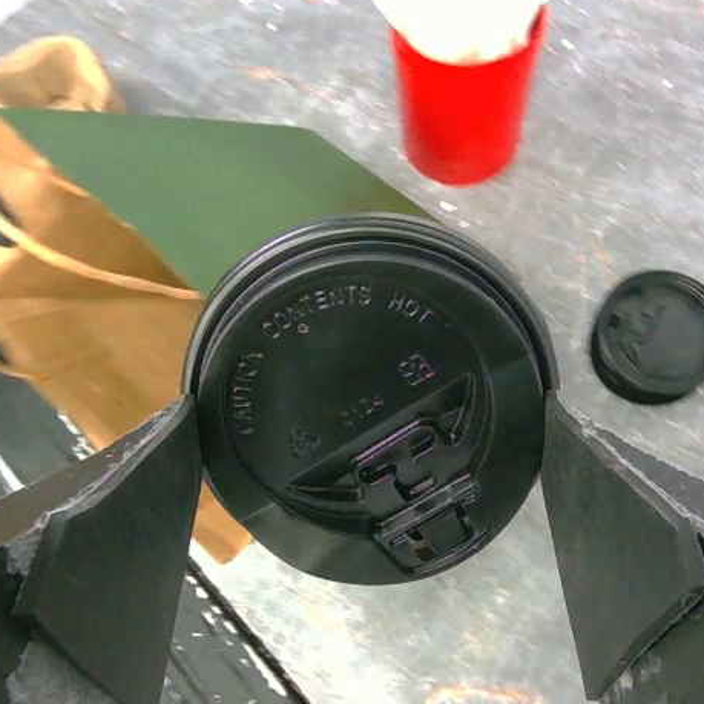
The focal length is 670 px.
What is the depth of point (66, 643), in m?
0.08
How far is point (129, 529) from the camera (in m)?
0.10
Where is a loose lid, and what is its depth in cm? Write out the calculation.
Pixel: (658, 336)
Edge pixels: (611, 291), (702, 382)
Apparent span = √((702 - 611)² + (382 - 291)²) = 129 px
Real span ≈ 9.0 cm
Distance = focal length × real span / apparent span = 670 × 9.0 / 129 = 46.7 cm
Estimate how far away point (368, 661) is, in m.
0.48
